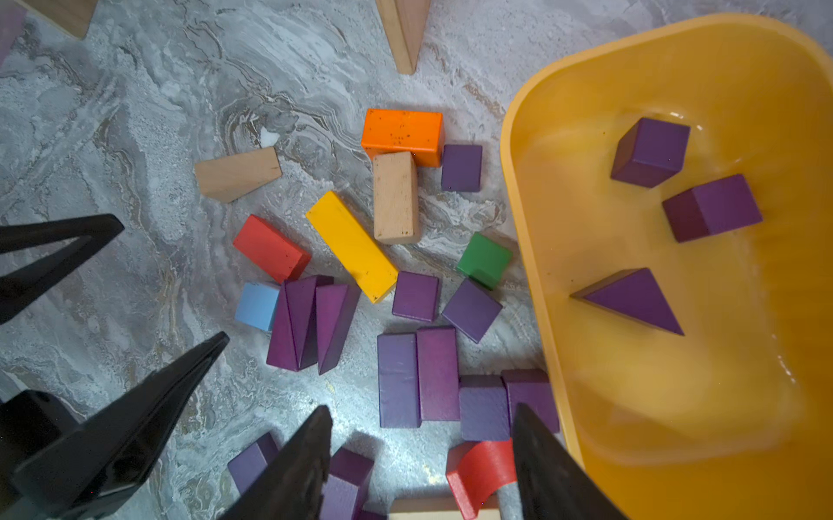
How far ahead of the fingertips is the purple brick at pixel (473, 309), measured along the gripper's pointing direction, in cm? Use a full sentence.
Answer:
The forward distance from the fingertips along the gripper's axis to the purple brick at pixel (473, 309) is 9.5 cm.
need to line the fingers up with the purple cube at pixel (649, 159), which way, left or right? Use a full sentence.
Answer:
With respect to the fingers, the purple cube at pixel (649, 159) is located on the right.
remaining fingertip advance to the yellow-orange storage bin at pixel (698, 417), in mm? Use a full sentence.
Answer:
Looking down the gripper's axis, the fingertips are behind the yellow-orange storage bin at pixel (698, 417) by 62 mm.
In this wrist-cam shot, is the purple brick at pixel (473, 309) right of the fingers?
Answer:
yes
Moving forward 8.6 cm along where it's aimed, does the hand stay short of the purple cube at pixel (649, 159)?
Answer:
yes
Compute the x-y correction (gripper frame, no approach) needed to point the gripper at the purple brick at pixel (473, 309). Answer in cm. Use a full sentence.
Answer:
The alignment correction needed for the purple brick at pixel (473, 309) in the tool frame is 3.6 cm right and 2.8 cm down.
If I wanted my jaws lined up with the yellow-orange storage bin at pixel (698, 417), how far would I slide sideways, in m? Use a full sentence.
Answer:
The left/right displacement of the yellow-orange storage bin at pixel (698, 417) relative to the tool tip is 0.179 m right.
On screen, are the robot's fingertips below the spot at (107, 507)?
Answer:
No.
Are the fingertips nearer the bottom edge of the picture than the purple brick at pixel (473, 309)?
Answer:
Yes.
